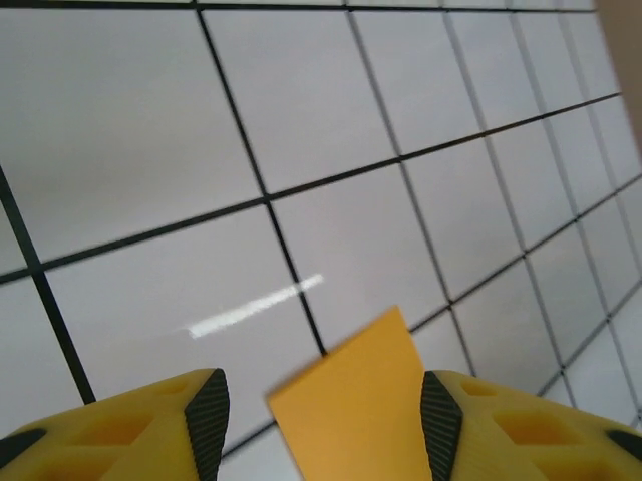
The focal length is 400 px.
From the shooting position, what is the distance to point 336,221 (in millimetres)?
218

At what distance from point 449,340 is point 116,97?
0.227m

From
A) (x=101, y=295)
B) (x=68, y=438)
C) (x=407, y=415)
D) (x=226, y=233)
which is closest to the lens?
(x=68, y=438)

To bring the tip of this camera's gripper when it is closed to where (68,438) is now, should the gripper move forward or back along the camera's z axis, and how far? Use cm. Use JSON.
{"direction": "back", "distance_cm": 3.2}

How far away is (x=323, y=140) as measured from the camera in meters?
0.221

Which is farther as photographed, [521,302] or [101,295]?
[521,302]

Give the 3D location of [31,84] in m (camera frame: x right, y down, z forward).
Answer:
(-0.110, -0.061, 0.151)

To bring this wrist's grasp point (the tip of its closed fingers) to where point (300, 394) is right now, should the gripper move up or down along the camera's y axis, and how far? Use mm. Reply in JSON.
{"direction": "down", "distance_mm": 39}

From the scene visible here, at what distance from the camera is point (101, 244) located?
0.513ft

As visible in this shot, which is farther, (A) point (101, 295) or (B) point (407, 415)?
(B) point (407, 415)

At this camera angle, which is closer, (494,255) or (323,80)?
(323,80)

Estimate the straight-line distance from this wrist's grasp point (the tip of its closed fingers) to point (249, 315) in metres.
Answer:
0.097

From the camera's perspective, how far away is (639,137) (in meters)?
0.481

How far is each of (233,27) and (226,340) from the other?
0.510ft

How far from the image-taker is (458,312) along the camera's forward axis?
0.859 ft

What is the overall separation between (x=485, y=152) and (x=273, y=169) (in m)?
0.184

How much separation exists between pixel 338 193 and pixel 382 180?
1.39 inches

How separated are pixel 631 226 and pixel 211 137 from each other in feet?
1.522

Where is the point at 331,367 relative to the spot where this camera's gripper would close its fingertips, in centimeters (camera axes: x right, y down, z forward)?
(0.5, 3.0, 11.0)

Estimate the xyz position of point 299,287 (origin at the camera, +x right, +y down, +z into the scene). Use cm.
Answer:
(-1.0, 2.2, 20.1)

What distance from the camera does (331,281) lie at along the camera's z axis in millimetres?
211

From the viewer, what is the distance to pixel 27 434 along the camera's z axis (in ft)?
0.205

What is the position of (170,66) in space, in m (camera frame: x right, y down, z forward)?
(-0.068, -0.081, 0.181)

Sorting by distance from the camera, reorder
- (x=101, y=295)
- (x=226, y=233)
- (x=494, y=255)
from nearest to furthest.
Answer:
(x=101, y=295) → (x=226, y=233) → (x=494, y=255)

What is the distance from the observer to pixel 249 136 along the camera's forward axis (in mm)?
197

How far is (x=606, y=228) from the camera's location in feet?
1.303

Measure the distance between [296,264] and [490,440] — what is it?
14.8 cm
